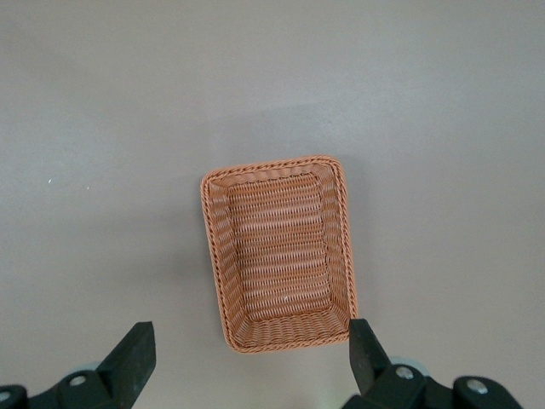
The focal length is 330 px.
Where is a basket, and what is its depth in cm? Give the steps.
Pixel: (277, 215)
Opposite edges: (269, 162), (294, 348)
Apparent size = sqrt((294 - 269)^2 + (348 - 162)^2) = 188 px
Real size ≈ 31.9 cm
Depth = focal length * real size / apparent size = 330 * 31.9 / 188 = 56.0 cm
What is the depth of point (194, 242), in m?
0.605
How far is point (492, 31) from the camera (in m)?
0.542
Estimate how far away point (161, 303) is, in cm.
62.3
